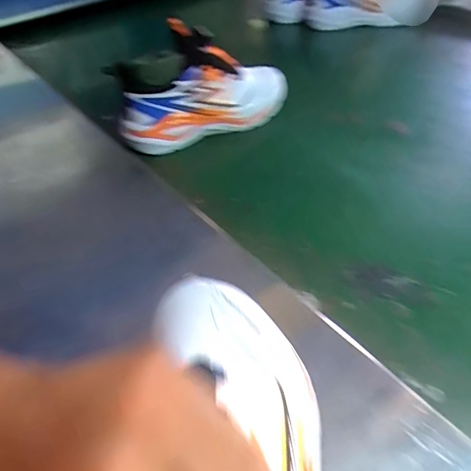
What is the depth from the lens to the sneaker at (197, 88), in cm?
61.0
